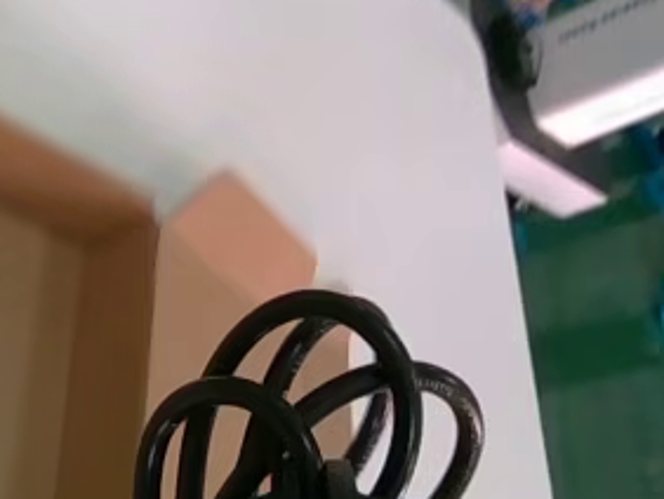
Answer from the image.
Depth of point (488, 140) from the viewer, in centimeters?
I'd estimate 91.8 centimeters.

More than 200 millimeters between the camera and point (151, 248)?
yes

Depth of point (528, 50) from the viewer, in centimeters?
Maybe 219.8 centimeters.

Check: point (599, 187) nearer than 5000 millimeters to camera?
yes

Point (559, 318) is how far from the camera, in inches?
About 94.8 inches.

